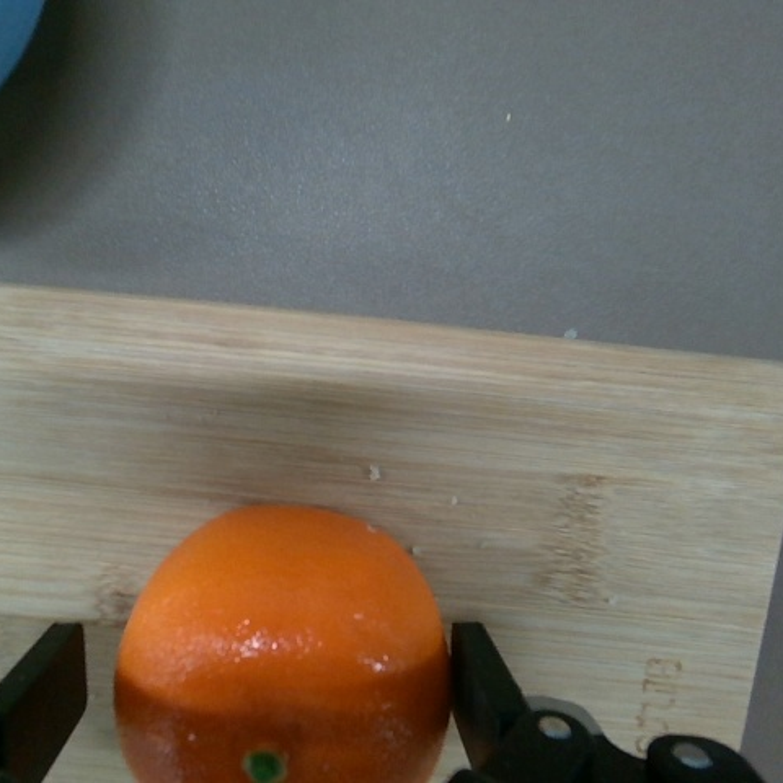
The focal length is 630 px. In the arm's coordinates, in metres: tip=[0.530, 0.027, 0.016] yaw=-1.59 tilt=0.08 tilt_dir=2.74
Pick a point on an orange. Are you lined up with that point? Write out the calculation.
Orange: at (284, 646)
Where the gripper would land: (269, 637)
Error right in the image: about 0.008 m
Error up in the image: about 0.021 m
Image right, in the arm's axes = (cos(yaw), sin(yaw)) = (cos(-1.59), sin(-1.59)) = (-0.019, -1.000)
Image up, in the arm's axes = (-sin(yaw), cos(yaw)) = (1.000, -0.019)
Move = error right * image right + error up * image up = 0.008 * (-0.019, -1.000) + 0.021 * (1.000, -0.019) = (0.021, -0.008) m
Goal = tip + move = (0.530, 0.027) + (0.021, -0.008) = (0.551, 0.019) m
Distance to move = sqrt(0.021^2 + (-0.008)^2) = 0.022 m
Lined up (within 0.02 m)? 0.022 >= 0.02, so no
